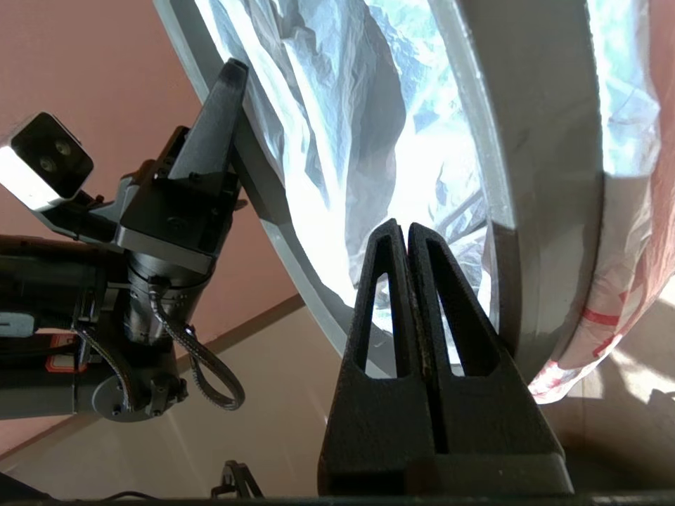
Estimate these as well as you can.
(1) Pixel x=264, y=173 is how far from the camera?
Solution: 29.3 centimeters
(2) I need to know which is nearer the camera, pixel x=170, y=275 or pixel x=621, y=411.
Solution: pixel x=170, y=275
(3) Straight-line distance, pixel x=9, y=396 to pixel x=264, y=173?
Solution: 21.8 centimeters
(4) Range to pixel x=264, y=206?
Solution: 29.7 centimeters
